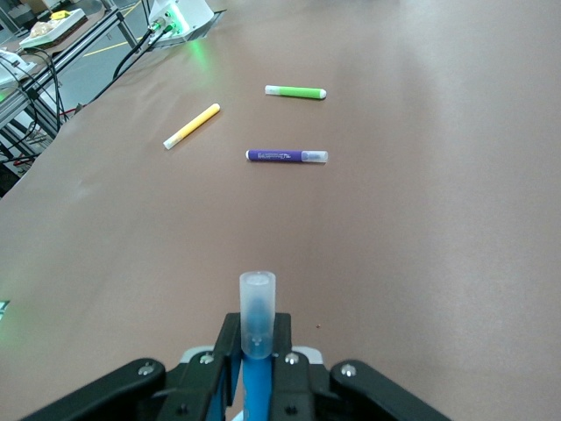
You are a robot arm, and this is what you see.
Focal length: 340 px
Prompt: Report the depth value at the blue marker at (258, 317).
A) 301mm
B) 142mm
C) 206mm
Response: B)

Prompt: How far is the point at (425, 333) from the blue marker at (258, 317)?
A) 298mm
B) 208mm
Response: B)

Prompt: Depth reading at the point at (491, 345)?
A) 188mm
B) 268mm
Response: B)

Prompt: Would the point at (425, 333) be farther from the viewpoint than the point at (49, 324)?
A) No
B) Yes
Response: A)

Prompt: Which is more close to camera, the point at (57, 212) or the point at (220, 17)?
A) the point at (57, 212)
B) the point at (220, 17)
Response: A)

